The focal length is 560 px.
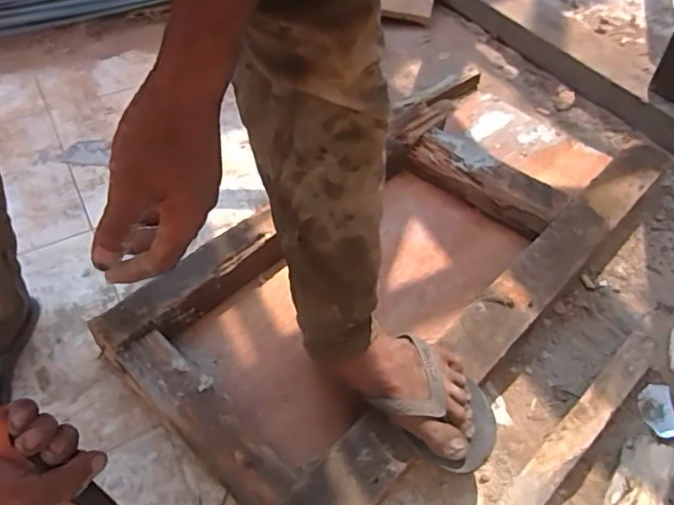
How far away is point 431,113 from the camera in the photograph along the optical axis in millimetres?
1023

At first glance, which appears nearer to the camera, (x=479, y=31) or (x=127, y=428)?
(x=127, y=428)

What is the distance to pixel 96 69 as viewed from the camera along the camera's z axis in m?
1.27

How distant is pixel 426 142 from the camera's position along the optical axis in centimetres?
96.9

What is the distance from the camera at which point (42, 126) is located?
1133 mm

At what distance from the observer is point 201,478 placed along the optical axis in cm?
65.2

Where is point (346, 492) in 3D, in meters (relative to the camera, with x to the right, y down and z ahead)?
(0.009, 0.247, 0.565)

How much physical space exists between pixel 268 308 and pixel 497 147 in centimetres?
52.9

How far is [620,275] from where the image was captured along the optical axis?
853 millimetres

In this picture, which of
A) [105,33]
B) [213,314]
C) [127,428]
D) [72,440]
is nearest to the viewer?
[72,440]

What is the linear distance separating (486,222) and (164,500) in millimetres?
608

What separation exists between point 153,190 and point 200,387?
0.38 meters

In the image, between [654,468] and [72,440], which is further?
[654,468]

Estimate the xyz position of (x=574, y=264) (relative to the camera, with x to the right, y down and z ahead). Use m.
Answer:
(0.330, 0.018, 0.787)

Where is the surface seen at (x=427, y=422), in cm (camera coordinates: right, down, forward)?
(9.5, 18.0, 58.5)

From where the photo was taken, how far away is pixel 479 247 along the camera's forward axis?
859 mm

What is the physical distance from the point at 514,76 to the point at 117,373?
1013 mm

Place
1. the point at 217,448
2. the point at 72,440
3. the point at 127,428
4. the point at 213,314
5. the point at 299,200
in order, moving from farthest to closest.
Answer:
1. the point at 213,314
2. the point at 127,428
3. the point at 217,448
4. the point at 299,200
5. the point at 72,440

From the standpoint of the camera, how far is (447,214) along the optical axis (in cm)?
91.3

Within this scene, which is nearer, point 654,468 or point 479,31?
point 654,468

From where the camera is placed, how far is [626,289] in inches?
32.76

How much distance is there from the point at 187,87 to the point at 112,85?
1024mm

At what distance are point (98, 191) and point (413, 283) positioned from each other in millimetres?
575
